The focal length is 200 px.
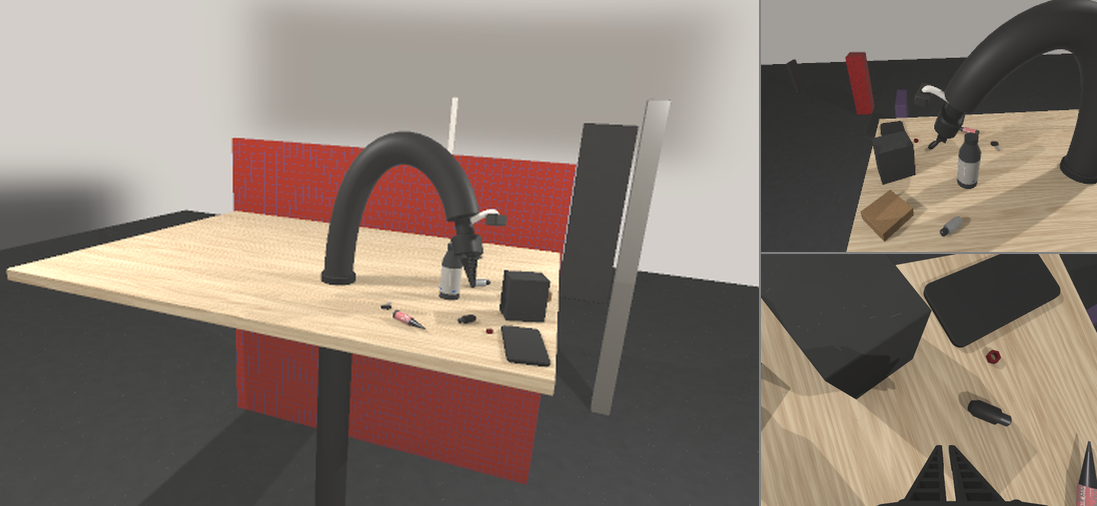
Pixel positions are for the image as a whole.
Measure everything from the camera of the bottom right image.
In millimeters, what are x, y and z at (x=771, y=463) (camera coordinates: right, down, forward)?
(-128, 68, 165)

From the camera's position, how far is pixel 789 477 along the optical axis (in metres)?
0.166

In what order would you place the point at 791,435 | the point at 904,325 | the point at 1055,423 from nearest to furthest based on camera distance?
the point at 904,325
the point at 791,435
the point at 1055,423

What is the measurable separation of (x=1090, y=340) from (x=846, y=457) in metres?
0.306

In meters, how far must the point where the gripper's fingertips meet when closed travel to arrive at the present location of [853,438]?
0.091

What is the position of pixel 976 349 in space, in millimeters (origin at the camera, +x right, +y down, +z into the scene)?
(52, -33, 220)

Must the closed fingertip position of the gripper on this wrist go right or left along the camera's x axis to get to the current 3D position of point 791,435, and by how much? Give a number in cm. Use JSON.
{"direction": "left", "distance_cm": 12.7}

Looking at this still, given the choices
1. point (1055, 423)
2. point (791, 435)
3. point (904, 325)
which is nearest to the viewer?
point (904, 325)

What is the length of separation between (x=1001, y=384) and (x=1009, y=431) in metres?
0.050

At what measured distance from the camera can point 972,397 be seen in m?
0.209

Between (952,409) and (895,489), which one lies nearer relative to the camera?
(895,489)

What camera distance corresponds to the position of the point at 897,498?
0.178 metres

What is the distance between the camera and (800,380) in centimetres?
18.1

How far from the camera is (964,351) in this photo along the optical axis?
0.217m

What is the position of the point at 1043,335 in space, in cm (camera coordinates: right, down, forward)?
(13.6, -5.3, 24.0)

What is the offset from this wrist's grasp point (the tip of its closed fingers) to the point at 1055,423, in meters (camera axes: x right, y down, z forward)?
(0.127, 0.002, 0.086)

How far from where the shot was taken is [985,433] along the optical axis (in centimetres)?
20.4

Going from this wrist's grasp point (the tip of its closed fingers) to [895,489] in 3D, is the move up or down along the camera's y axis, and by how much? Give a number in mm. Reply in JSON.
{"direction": "down", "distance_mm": 52}

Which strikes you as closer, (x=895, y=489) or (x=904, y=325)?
(x=904, y=325)

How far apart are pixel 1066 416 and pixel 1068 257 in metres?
1.896

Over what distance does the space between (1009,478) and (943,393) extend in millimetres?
106

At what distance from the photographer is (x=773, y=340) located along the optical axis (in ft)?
0.601

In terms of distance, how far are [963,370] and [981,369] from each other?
20 millimetres

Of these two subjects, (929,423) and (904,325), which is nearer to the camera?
(904,325)

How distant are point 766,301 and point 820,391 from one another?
0.330 feet

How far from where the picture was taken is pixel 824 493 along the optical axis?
0.168 metres

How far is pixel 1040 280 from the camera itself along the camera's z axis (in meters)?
0.245
